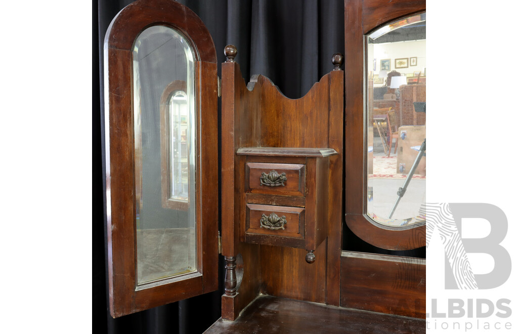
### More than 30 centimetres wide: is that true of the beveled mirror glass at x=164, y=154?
No.

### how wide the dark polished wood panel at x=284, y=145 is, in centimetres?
~26.8 centimetres.

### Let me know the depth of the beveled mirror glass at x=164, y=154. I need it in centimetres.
~110.7 centimetres.

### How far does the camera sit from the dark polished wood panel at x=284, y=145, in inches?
~48.4 inches.

